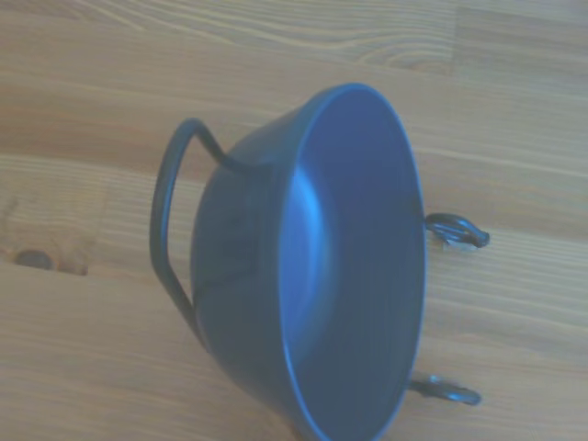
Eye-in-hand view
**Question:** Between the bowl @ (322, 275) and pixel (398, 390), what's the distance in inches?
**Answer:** 2.5 inches.

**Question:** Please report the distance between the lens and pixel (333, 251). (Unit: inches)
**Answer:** 10.5 inches.

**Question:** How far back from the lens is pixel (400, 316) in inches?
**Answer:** 9.7 inches.

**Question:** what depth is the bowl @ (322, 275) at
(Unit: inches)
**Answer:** 10.5 inches.

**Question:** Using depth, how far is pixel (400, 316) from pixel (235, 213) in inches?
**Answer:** 4.4 inches.

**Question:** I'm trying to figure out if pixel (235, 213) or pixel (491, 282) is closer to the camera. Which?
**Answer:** Pixel (235, 213).

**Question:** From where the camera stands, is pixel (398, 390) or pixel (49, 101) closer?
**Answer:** Pixel (398, 390).

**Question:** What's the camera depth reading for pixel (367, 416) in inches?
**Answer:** 8.4 inches.

